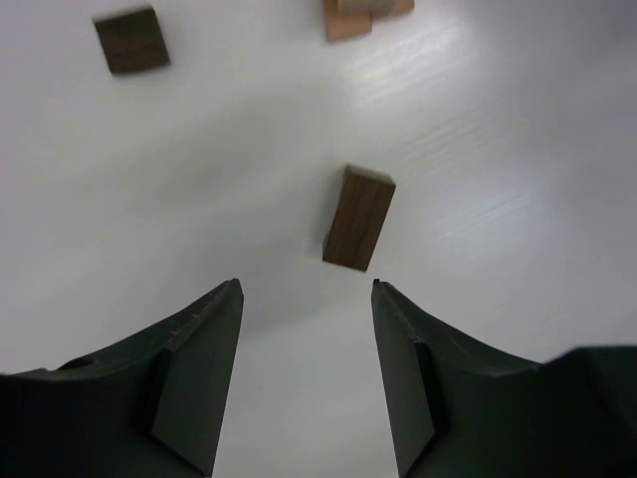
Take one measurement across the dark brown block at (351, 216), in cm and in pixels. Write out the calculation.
Actual span ≈ 2.9 cm
Edge pixels: (335, 212), (381, 225)
Span in pixels = sqrt((381 - 335)^2 + (225 - 212)^2) = 48 px
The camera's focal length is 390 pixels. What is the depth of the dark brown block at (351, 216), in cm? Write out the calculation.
Distance = focal length * actual span / span in pixels = 390 * 2.9 / 48 = 23.6 cm
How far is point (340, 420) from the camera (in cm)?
32.4
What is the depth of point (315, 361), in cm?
30.6
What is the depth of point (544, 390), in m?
0.04
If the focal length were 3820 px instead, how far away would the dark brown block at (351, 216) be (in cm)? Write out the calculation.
Distance = focal length * actual span / span in pixels = 3820 * 2.9 / 48 = 230.8 cm
